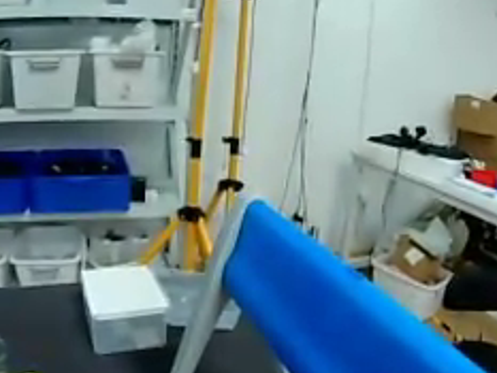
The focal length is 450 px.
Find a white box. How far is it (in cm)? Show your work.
Position in the image: (126, 303)
Endpoints: (87, 313), (168, 303)
Apparent size = sqrt((168 - 87)**2 + (313 - 303)**2) = 82 px
Physical size ~ 10.6 cm
Depth = focal length * physical size / apparent size = 450 * 10.6 / 82 = 58.2 cm
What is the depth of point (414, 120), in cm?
286.1
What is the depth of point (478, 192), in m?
1.681
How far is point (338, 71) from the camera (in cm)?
256.9
